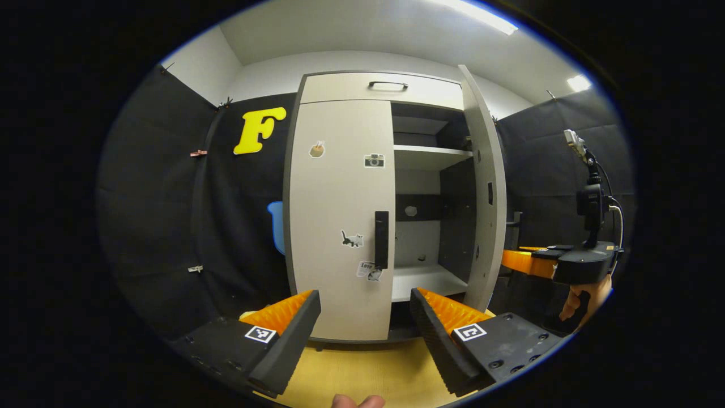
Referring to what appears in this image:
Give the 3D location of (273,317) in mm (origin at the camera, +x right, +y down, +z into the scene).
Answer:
(-59, 84, 89)

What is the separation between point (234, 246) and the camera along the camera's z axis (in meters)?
0.762

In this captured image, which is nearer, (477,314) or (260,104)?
(477,314)

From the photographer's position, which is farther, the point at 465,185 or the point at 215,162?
the point at 215,162

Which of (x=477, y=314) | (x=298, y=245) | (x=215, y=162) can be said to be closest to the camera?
(x=477, y=314)

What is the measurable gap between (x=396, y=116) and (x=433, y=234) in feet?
1.791

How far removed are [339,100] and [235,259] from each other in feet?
3.172

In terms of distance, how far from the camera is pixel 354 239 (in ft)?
1.360

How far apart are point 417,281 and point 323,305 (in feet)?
1.073

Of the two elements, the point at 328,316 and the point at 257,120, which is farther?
the point at 257,120

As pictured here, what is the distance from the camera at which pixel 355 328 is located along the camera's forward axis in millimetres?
424

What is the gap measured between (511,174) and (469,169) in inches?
25.45

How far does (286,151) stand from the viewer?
40.9 centimetres

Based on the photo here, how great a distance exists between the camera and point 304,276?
1.367 ft

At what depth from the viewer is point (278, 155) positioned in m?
0.789

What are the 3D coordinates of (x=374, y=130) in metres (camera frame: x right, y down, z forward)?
(0.032, -0.216, 0.414)

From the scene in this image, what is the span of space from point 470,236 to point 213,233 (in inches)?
45.26

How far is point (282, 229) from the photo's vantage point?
0.801 meters

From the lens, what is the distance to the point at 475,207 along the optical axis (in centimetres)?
44.3

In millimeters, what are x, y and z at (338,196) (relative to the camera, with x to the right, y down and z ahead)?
(-52, -28, 413)

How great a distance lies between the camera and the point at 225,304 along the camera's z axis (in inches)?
28.00

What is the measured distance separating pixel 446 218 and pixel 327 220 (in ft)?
1.571

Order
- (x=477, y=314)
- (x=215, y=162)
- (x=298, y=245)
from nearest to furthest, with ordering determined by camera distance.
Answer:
1. (x=477, y=314)
2. (x=298, y=245)
3. (x=215, y=162)
